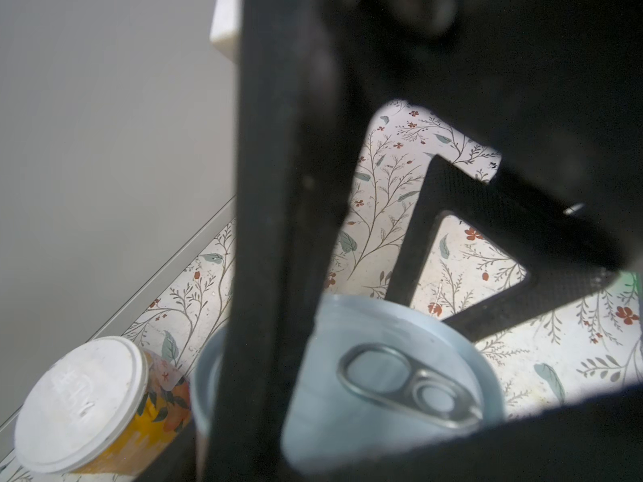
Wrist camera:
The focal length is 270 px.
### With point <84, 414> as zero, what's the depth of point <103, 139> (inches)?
2.3 in.

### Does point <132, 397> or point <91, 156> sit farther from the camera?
Farther: point <91, 156>

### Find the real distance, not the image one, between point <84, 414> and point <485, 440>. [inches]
They're about 8.0 in apart.

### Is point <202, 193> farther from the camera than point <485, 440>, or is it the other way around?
Point <202, 193> lies farther out.

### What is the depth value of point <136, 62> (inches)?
I'd say 8.6 in.

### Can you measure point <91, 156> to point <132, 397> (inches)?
It comes to 6.4 in.

